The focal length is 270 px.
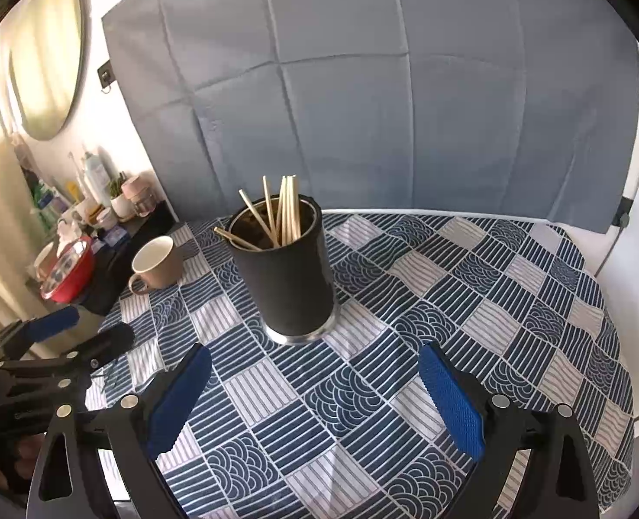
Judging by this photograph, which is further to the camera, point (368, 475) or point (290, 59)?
point (290, 59)

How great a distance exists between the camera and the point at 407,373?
28.8 cm

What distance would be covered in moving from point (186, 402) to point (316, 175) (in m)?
0.466

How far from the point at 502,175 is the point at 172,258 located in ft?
2.093

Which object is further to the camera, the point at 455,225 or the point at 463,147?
the point at 455,225

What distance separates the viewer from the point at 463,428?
6.7 cm

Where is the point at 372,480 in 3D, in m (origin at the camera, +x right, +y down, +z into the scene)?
(0.058, 0.227, 0.201)

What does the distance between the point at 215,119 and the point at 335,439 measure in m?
0.549

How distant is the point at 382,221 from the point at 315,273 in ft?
0.883

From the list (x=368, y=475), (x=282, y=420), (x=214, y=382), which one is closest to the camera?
(x=368, y=475)

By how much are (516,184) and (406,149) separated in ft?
0.782

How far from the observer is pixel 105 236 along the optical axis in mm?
518

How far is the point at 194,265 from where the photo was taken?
0.491 meters

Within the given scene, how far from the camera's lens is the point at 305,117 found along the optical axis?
41.0 cm

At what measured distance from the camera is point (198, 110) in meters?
0.420

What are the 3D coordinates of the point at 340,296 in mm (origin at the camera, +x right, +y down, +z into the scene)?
(31, 55, 393)

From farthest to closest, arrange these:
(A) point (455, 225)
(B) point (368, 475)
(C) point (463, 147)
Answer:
(A) point (455, 225)
(C) point (463, 147)
(B) point (368, 475)

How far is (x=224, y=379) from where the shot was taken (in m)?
0.312

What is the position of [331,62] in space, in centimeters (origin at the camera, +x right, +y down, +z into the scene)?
(2.1, -30.9, 33.3)

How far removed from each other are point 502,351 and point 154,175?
2.566 feet

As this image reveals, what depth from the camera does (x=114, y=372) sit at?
0.323 m

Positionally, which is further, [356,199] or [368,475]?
[356,199]

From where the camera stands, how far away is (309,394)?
11.34 inches
